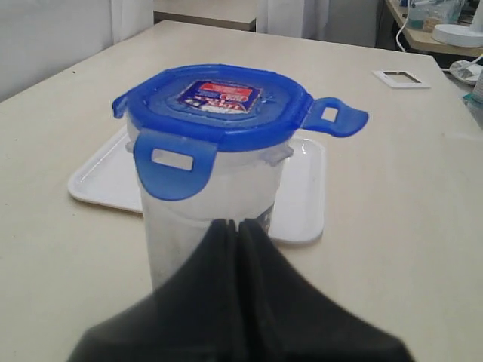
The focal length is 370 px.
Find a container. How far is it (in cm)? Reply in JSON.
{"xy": [212, 127], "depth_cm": 15.0}
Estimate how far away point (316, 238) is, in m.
0.337
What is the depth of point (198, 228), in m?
0.179
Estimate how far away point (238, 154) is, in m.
0.152
